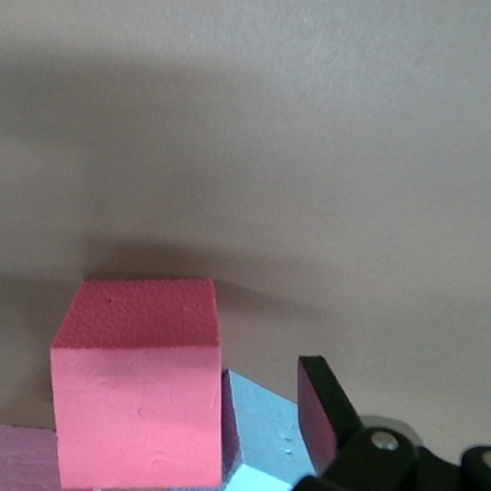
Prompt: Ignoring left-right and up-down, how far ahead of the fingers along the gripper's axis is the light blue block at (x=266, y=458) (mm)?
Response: Approx. 33 mm

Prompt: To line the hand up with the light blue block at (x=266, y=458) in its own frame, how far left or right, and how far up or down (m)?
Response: Right: 0.045 m, then down: 0.055 m

